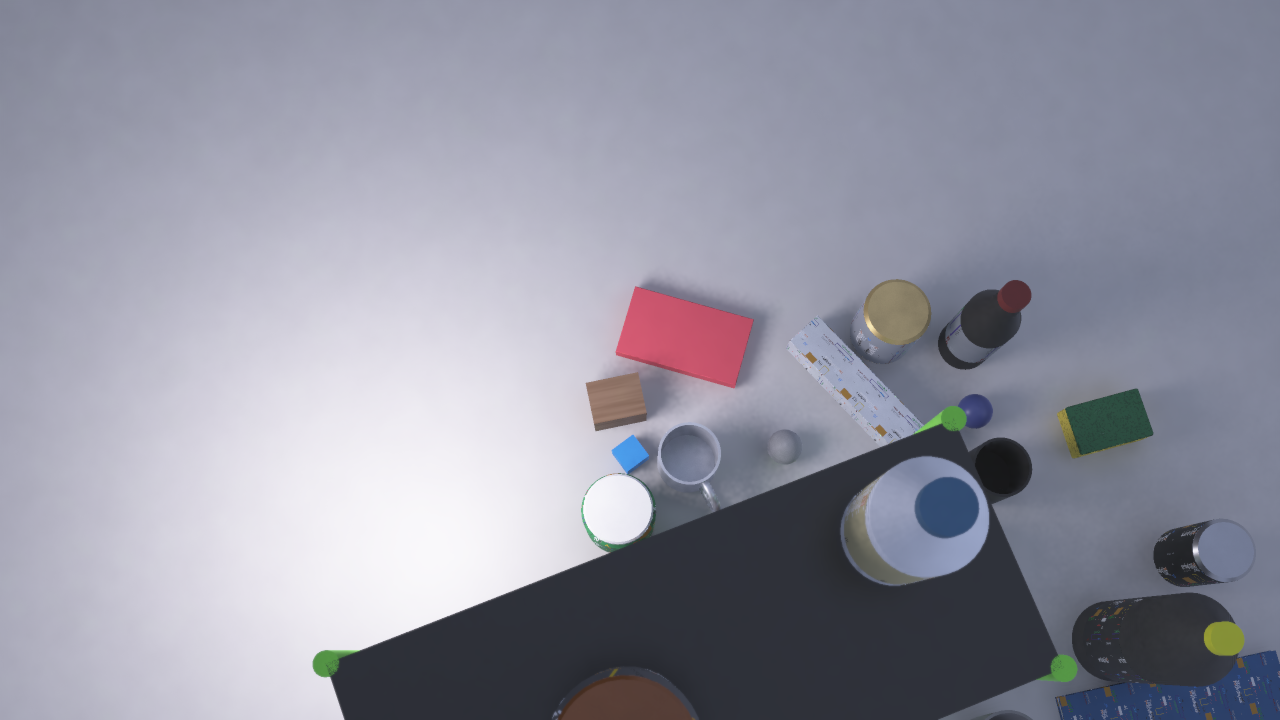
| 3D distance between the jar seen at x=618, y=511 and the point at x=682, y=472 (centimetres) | 14 |
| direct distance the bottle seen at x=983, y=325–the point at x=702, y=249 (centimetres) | 35 |
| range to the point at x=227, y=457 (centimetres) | 158 |
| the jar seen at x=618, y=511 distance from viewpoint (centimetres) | 145 |
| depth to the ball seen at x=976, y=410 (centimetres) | 155 |
